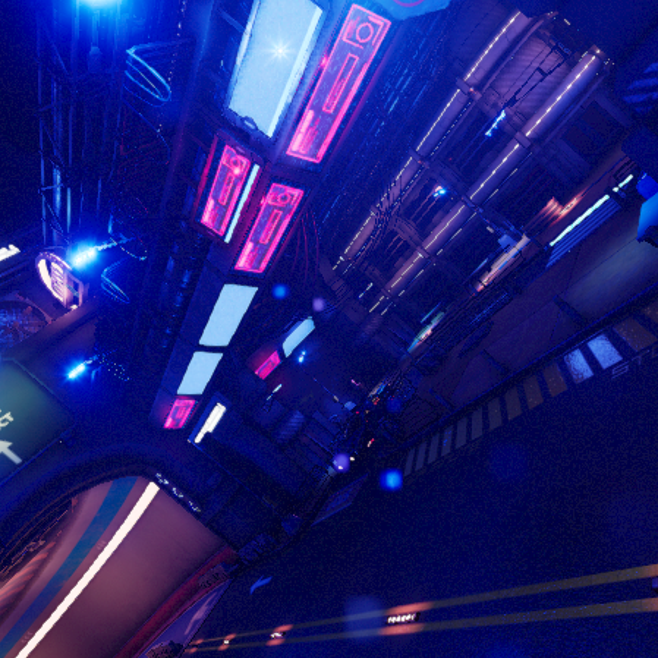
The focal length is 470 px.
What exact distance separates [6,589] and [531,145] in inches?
1958

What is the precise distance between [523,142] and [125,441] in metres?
29.0

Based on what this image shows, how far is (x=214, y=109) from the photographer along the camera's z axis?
13940 millimetres

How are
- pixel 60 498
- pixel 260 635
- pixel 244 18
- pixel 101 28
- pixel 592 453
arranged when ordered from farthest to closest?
pixel 60 498, pixel 101 28, pixel 260 635, pixel 244 18, pixel 592 453

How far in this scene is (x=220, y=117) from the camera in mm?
13916

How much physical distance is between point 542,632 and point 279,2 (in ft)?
42.8

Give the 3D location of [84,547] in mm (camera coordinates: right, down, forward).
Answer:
(-21240, 19050, 39039)

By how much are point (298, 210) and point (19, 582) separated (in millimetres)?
41534

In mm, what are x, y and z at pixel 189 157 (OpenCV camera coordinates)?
(-4576, -5545, 16023)

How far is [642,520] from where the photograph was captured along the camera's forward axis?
255 inches

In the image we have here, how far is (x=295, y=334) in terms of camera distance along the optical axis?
3774 centimetres

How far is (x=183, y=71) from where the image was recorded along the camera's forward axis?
13.4 metres

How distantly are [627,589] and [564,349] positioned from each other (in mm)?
8174

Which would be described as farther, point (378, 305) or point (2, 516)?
point (378, 305)

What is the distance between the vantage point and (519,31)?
2748cm

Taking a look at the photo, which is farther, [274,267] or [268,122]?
[274,267]

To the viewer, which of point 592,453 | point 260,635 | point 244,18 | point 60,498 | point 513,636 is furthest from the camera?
point 60,498

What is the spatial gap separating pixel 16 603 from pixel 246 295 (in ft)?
133

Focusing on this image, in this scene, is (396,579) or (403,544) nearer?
(396,579)

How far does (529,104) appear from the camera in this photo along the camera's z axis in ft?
93.2

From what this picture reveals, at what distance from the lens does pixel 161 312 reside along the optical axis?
69.0 feet

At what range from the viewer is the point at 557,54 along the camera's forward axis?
28.7 meters

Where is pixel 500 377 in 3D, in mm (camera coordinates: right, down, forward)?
(5559, 1627, 15116)
